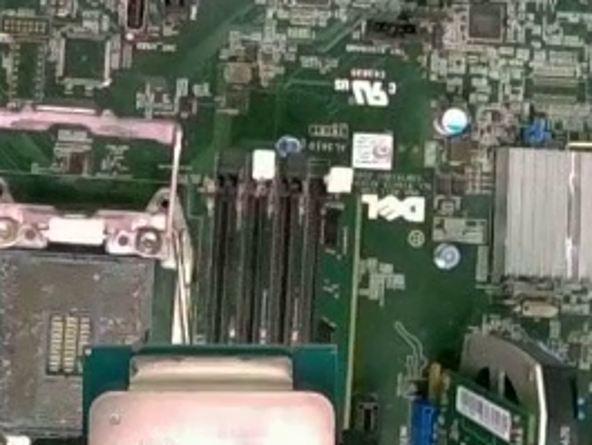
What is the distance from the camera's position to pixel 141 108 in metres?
0.285

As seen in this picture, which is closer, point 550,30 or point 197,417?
point 197,417

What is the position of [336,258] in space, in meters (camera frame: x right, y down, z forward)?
(0.011, 0.010, 0.275)

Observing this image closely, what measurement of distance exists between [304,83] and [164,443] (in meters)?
0.165

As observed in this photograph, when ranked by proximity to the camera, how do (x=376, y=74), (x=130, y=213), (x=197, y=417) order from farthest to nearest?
(x=376, y=74) → (x=130, y=213) → (x=197, y=417)

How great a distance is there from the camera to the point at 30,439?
283mm

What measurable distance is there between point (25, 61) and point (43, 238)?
0.058 metres

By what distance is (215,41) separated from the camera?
28.8cm

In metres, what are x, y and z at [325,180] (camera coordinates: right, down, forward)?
(0.009, -0.014, 0.286)

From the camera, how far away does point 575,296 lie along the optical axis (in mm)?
311

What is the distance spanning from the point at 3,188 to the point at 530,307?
175mm

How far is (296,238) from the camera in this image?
0.289 meters

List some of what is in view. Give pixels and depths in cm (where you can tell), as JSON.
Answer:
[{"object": "cpu cover", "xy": [72, 112]}, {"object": "motherboard", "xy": [412, 79], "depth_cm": 29.9}]

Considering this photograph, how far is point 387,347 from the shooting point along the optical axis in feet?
0.990

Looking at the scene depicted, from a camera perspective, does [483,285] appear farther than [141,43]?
Yes

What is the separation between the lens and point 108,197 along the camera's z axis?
0.285 meters

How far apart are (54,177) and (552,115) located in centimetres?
16.5

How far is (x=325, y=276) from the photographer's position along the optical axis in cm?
28.2
